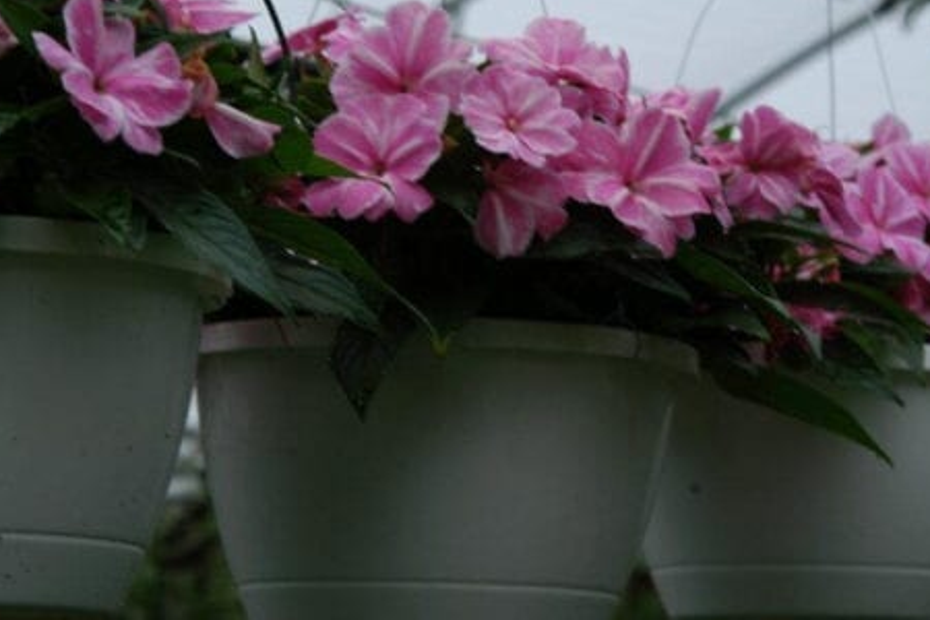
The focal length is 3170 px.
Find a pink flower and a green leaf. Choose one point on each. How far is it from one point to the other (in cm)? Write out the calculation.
Pink flower: at (116, 75), depth ≈ 148.0 cm
Green leaf: at (792, 401), depth ≈ 178.4 cm
Offset across the image ≈ 37.6 cm
Depth offset = 178.4 - 148.0 = 30.4 cm
Straight-line distance = √(offset across the image² + depth offset²) = √(37.6² + 30.4²) = 48.4 cm
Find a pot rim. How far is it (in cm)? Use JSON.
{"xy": [478, 337], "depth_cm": 162.0}
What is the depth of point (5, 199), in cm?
151.6
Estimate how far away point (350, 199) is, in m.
1.578
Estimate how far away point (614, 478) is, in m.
1.674
